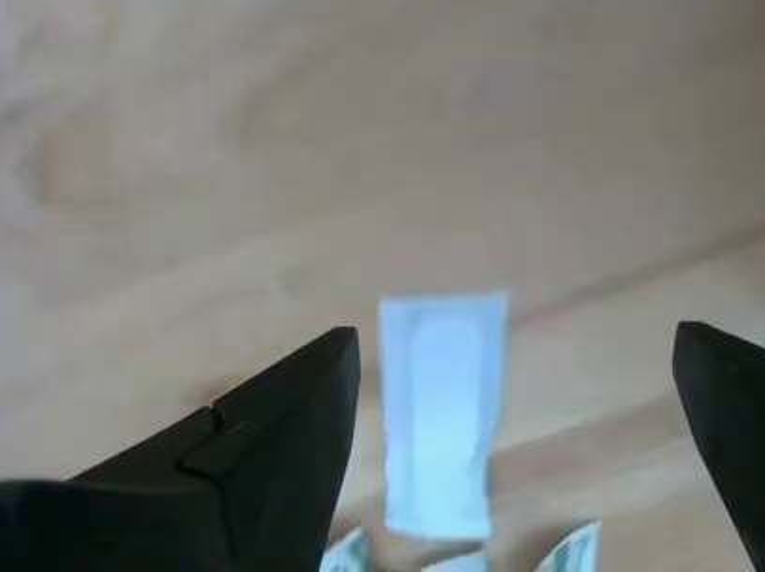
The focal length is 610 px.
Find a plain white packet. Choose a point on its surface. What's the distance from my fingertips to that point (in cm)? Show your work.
Where the fingertips would meet: at (513, 345), depth ≈ 11.0 cm
Plain white packet: at (441, 329), depth ≈ 16.5 cm
Ahead = object depth − fingertip depth = 16.5 − 11.0 = 5.5 cm
Right of the fingertips ≈ -1.4 cm
Down from the fingertips ≈ 0.5 cm
Total distance = √(ahead² + right² + down²) = √(5.5² + (-1.4)² + 0.5²) = 5.7 cm
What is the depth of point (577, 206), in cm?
15.2
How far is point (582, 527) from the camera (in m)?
0.205
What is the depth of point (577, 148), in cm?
14.5
